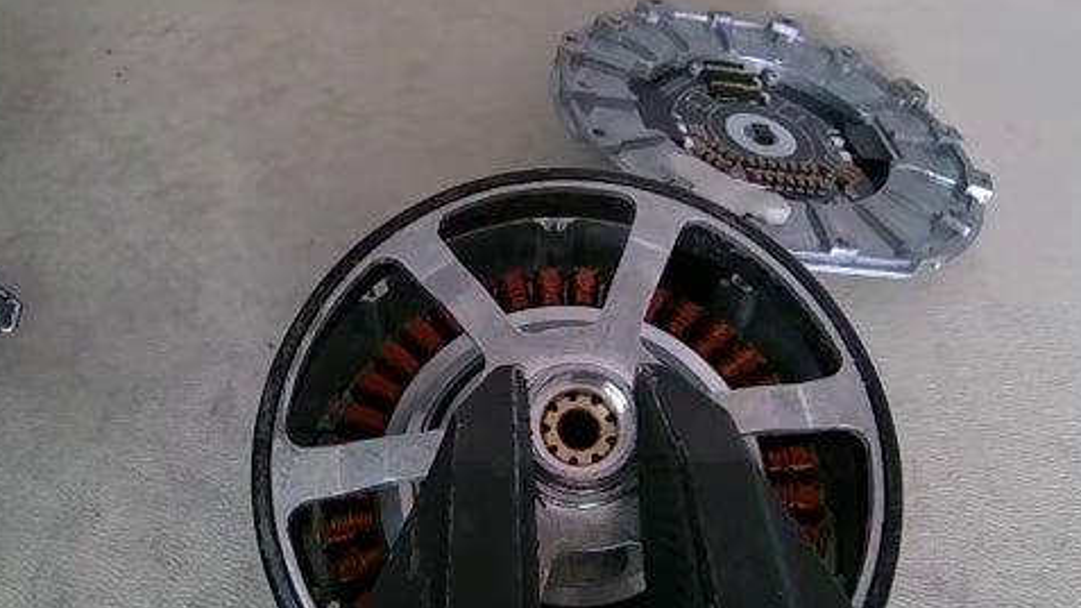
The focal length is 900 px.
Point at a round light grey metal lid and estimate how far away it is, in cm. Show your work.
Position in the image: (730, 107)
Edges: (583, 30), (975, 233)
Apparent size = √((975 − 583)² + (233 − 30)²) = 441 px
Actual size ≈ 8.9 cm
Distance from the camera = focal length × actual size ÷ apparent size = 900 × 8.9 ÷ 441 = 18.2 cm
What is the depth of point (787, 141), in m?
0.187
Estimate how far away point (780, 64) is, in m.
0.203
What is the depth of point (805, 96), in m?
0.202
